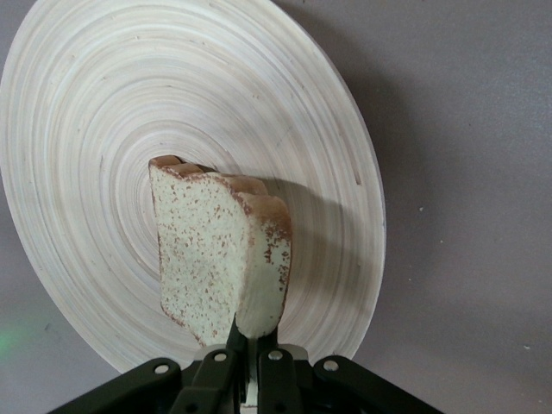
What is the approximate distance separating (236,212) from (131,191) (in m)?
0.146

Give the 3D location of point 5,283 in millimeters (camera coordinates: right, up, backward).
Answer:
(-334, -92, -406)

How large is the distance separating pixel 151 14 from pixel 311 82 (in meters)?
0.104

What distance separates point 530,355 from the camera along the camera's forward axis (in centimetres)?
18.5

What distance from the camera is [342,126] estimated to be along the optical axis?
0.154 metres

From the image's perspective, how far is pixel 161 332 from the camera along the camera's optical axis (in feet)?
0.890

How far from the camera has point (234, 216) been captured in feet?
0.475

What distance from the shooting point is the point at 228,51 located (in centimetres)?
17.5

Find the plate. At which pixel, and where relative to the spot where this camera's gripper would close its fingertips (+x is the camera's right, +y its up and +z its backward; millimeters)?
[104,129], offset (-115, 117, -77)

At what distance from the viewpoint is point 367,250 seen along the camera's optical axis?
16.8 centimetres

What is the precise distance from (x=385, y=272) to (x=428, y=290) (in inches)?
1.04

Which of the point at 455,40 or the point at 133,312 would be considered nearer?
the point at 455,40

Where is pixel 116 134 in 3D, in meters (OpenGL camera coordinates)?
(-0.117, 0.053, -0.239)

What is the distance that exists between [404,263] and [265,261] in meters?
0.107

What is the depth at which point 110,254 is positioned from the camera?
27.8cm

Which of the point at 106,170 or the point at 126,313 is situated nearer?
the point at 106,170

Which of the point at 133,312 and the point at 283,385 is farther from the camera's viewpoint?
the point at 133,312

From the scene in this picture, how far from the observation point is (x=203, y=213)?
0.168 metres
